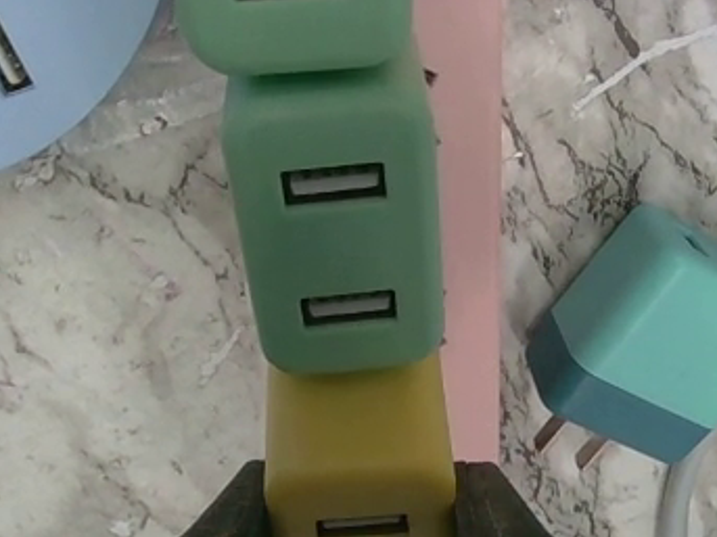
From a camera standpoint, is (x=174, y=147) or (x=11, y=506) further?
(x=11, y=506)

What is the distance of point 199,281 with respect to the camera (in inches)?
7.97

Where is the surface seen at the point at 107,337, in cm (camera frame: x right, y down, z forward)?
(-5.6, 1.6, 20.9)

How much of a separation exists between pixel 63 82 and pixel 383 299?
2.63 inches

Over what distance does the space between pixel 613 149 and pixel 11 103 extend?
0.116 metres

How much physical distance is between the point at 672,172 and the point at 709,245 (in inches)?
0.70

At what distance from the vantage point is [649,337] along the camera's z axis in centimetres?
18.2

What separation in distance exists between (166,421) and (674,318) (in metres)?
0.121

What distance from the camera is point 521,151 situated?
7.48 inches

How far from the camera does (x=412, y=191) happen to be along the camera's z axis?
0.367 ft

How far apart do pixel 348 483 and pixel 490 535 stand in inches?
0.92

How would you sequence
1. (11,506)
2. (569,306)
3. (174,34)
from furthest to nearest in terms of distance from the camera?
(11,506) → (569,306) → (174,34)

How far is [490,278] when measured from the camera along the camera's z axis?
0.566 feet

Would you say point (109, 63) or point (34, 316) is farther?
point (34, 316)

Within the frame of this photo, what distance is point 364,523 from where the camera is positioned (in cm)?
12.3

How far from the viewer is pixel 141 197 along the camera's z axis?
0.192m

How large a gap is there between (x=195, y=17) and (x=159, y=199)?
0.096m

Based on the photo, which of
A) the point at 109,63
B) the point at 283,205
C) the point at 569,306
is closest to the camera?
the point at 283,205

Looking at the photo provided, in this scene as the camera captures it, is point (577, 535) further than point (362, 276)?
Yes

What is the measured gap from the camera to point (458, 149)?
159 mm

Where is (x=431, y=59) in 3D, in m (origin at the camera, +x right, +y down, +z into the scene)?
(0.012, -0.034, 0.151)

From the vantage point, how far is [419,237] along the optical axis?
11.5 cm

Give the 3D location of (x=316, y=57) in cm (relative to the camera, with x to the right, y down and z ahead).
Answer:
(-0.4, -2.3, 10.3)
